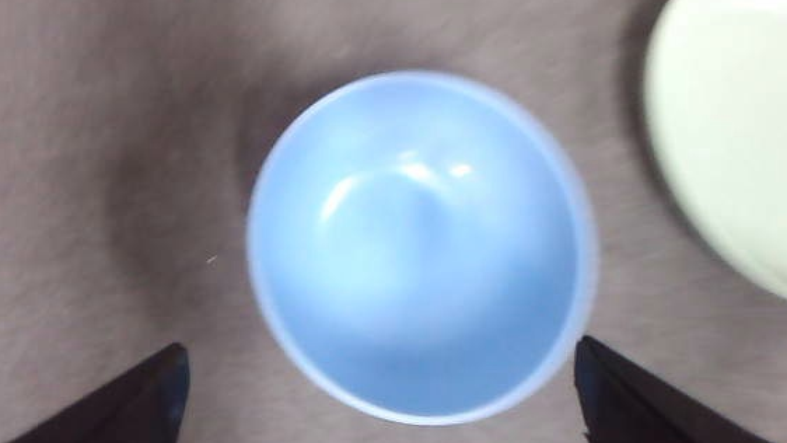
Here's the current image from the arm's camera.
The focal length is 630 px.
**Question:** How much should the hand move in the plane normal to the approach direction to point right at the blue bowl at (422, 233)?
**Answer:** right: 0.6 in, down: 1.7 in

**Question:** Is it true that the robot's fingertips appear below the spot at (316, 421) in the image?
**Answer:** no

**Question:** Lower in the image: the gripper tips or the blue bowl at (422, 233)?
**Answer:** the gripper tips

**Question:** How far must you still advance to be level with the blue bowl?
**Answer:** 6.4 in

